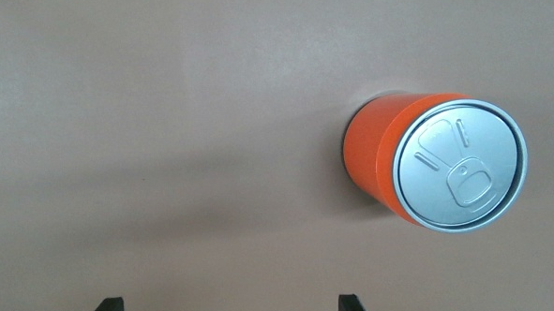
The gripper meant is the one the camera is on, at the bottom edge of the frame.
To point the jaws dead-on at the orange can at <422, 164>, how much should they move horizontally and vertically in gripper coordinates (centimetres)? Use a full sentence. In the gripper's frame, pointing the fingers straight at the orange can at <422, 164> calls for a shift of 21.2 centimetres to the right and 3.4 centimetres up.
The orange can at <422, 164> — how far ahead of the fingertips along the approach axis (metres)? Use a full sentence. Projected onto the approach axis, the distance from the fingertips to the orange can at <422, 164> comes to 0.272 metres.
